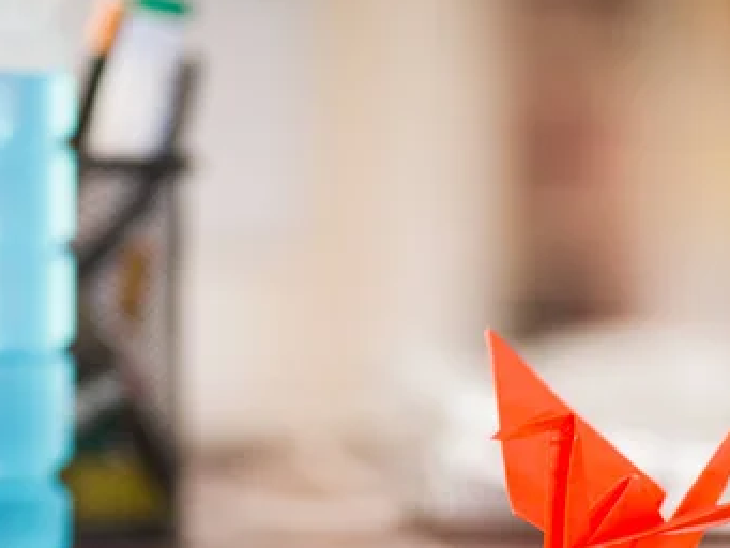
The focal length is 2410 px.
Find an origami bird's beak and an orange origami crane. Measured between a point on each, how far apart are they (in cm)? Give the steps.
Origami bird's beak: pixel (531, 429), depth ≈ 55.4 cm
Orange origami crane: pixel (613, 504), depth ≈ 55.4 cm
Offset across the image ≈ 2.5 cm
Depth offset = 55.4 − 55.4 = 0.0 cm
Total distance = √(offset across the image² + depth offset²) = √(2.5² + 0.0²) = 2.5 cm
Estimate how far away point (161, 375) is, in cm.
80.6
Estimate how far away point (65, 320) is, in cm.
77.6
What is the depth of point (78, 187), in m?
0.792
